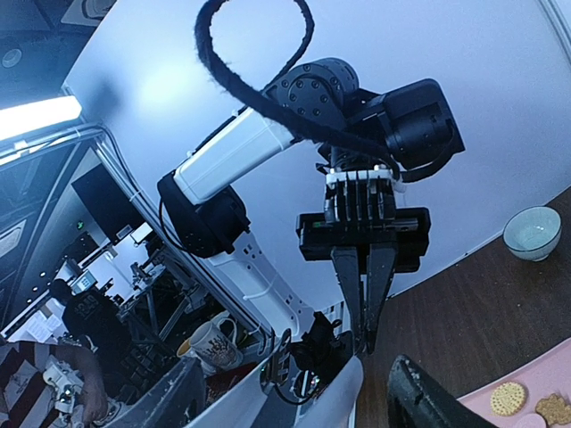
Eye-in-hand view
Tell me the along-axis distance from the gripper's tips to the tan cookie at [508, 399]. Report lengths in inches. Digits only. 3.2
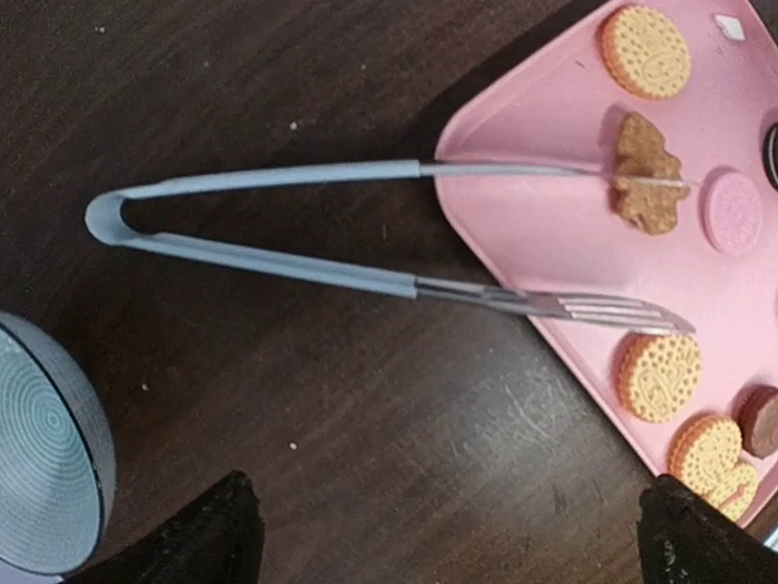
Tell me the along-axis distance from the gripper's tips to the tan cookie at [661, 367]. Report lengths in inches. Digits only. 4.0
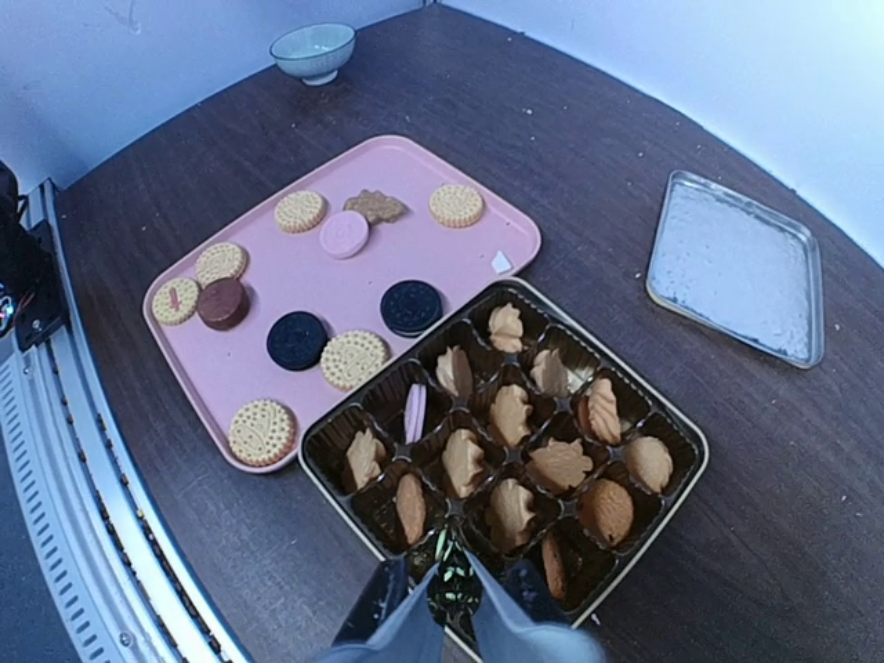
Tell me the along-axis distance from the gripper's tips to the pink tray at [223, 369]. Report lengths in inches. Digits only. 9.0
